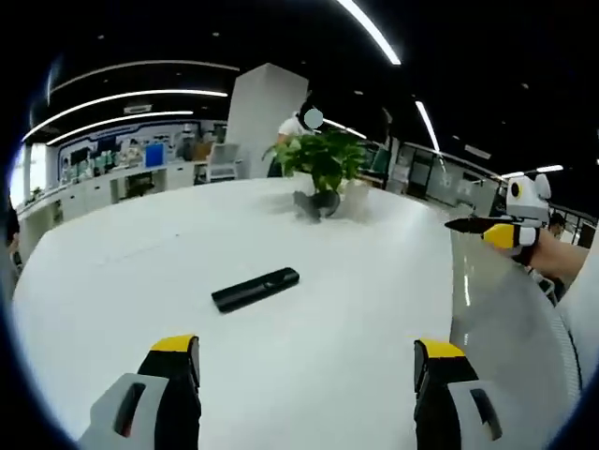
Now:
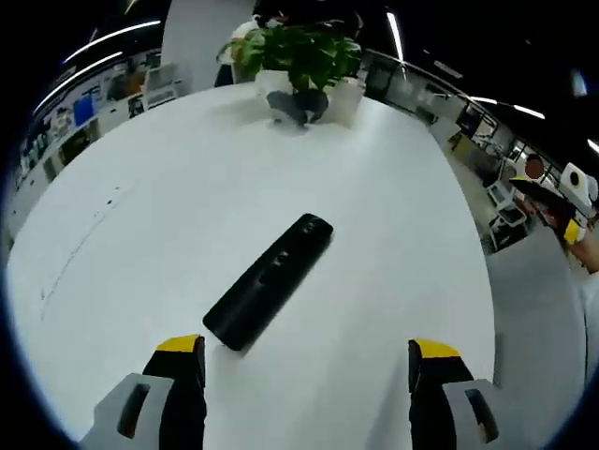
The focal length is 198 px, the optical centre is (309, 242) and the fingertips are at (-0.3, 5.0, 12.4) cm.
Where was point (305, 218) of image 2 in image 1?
[287, 269]
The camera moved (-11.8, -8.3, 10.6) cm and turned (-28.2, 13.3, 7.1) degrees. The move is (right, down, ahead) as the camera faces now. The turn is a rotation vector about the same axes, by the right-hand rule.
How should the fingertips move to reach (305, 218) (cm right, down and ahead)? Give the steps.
Match in image 1: (287, 269)
Lens distortion: small
Without the rotation = (287, 269) rotated by (28.2, -13.3, -7.1) degrees = (232, 173)
Parallax in x = 232 - 305 = -73 px
Pixels from centre = 232 - 309 = -77 px
Depth = (focal length · move right - pixels from centre · move ahead) / parallax = (198 · (-11.8) - (-77) · 10.6) / (-73) = (-2336.4 - (-816.2)) / (-73) = -1520.2 / (-73) = 20.8 cm
Right of the camera = (x - centre x) · depth / focal length = (305 - 309) · 20.8 / 198 = -0.4 cm
Down from the camera = (y - centre y) · depth / focal length = (218 - 242) · 20.8 / 198 = -2.5 cm
From the fingertips = (right, down, depth) - fingertips = (-0.4, -2.5, 20.8) - (-0.3, 5.0, 12.4) = (-0.1, -7.5, 8.4) cm
Is that point where the fingertips would close? no
